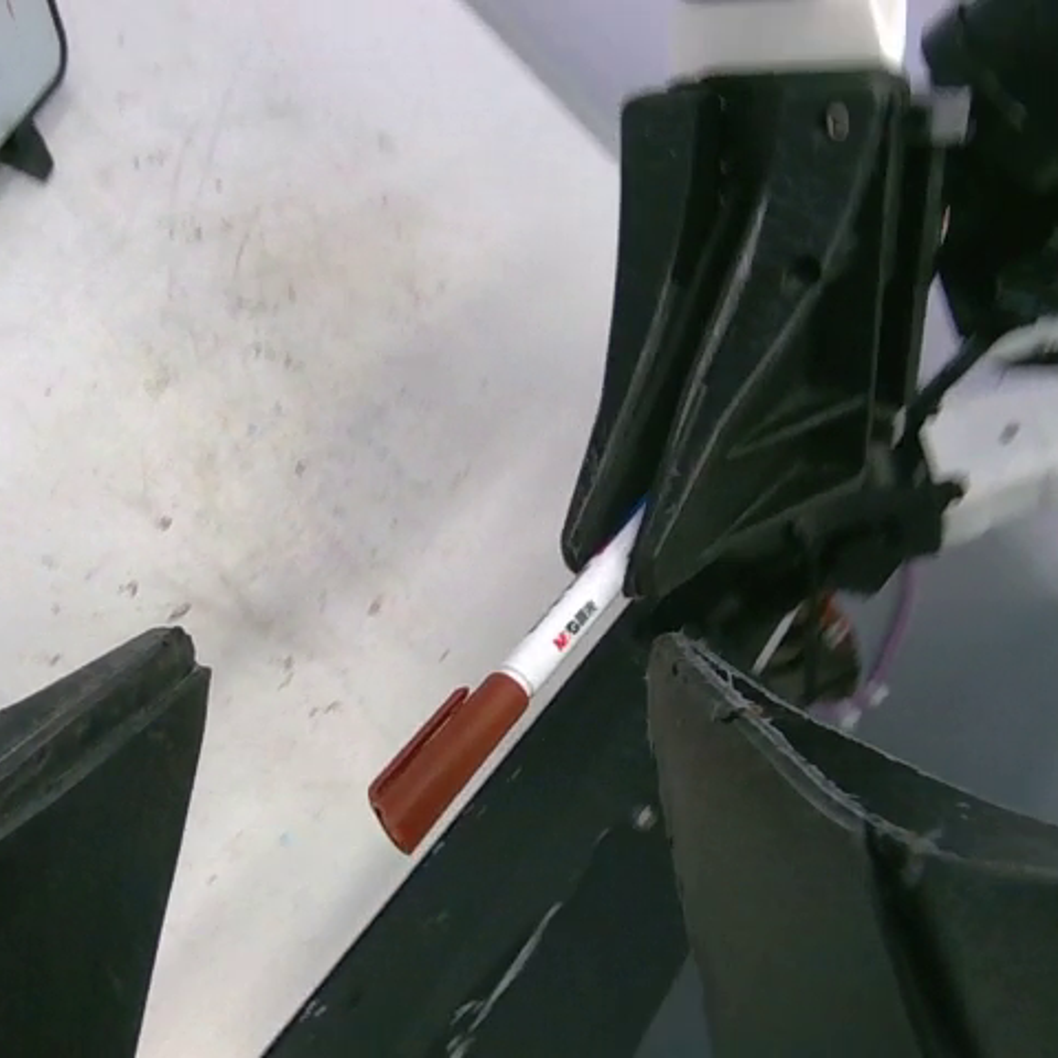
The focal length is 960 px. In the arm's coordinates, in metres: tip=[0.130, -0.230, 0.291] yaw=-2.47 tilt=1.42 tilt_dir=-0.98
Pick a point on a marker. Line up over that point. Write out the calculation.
Marker: at (413, 792)
Going straight down, the gripper lands at: (113, 898)
Gap right in the picture ≈ 0.019 m
Gap up in the picture ≈ -0.010 m, ignoring height (the point only appears above the landing spot because of the viewpoint)
Picture right, in the arm's axes = (cos(yaw), sin(yaw)) = (cos(-2.47), sin(-2.47)) = (-0.783, -0.622)
Picture up, in the arm's axes = (-sin(yaw), cos(yaw)) = (0.622, -0.783)
Move = gap right × picture right + gap up × picture up = 0.019 × (-0.783, -0.622) + (-0.010) × (0.622, -0.783) = (-0.021, -0.004) m
Goal = tip + move = (0.130, -0.230) + (-0.021, -0.004) = (0.109, -0.234) m
Distance to move = √((-0.021)² + (-0.004)²) = 0.021 m
Lined up before moving (within 0.02 m)? 0.021 ≥ 0.02, so no
